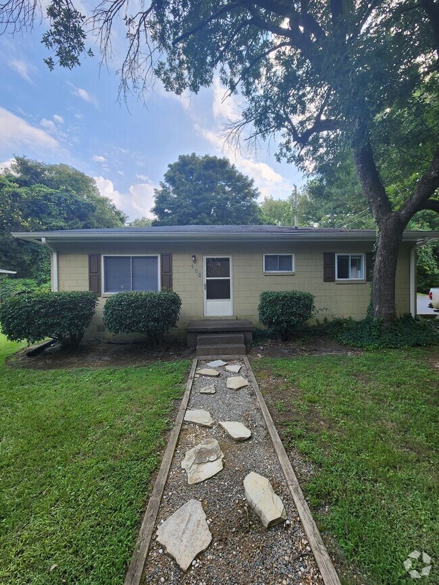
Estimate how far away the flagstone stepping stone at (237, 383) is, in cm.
350.2
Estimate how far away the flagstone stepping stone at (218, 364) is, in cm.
433.6
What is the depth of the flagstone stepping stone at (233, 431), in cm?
235.9
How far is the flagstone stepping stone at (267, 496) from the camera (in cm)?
155.6
